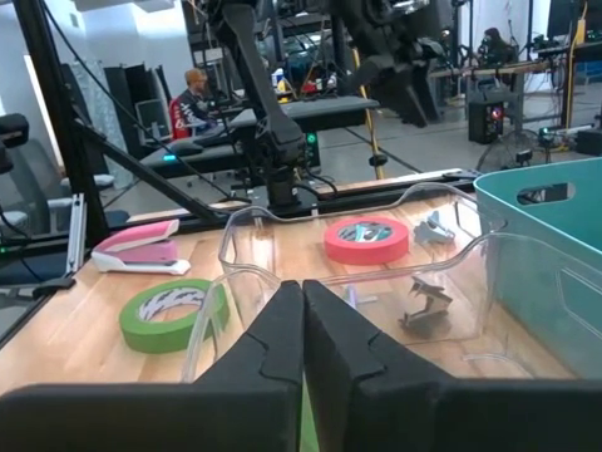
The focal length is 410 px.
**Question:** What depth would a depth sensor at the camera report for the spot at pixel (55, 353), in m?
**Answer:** about 0.431 metres

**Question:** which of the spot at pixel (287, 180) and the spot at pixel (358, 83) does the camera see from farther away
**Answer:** the spot at pixel (287, 180)

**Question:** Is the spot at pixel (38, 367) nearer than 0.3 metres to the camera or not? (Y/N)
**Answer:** N

